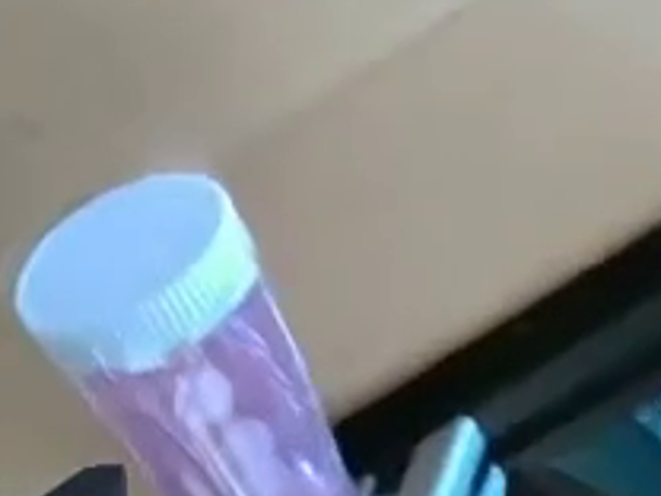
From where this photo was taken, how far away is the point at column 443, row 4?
About 13.3 centimeters from the camera.

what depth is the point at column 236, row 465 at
It's about 12.0 centimeters away.

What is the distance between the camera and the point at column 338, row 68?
The camera is 13.1 centimeters from the point at column 338, row 68.

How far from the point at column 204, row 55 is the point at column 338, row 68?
About 1.7 centimeters.

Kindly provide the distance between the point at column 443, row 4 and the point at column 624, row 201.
Approximately 4.5 centimeters.

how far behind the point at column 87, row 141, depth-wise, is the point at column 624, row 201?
by 3.5 centimeters

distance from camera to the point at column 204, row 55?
Maybe 12.4 centimeters.

